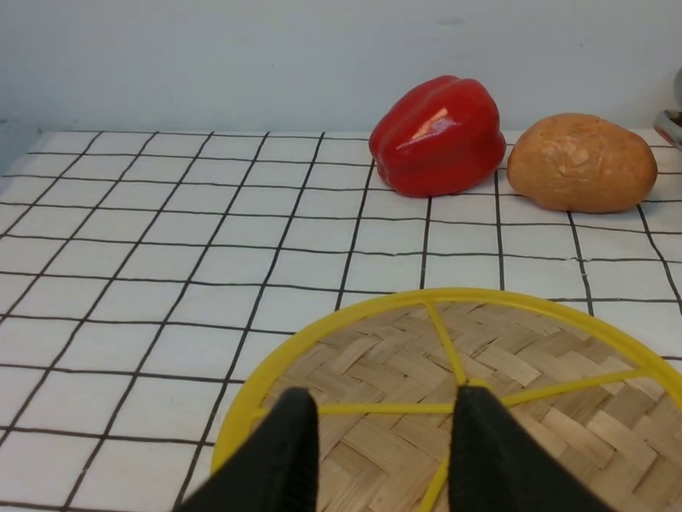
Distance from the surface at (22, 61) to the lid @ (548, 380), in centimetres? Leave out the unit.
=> 52.7
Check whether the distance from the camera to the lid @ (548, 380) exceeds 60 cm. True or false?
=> False
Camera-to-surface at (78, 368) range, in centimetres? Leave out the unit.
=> 36.9
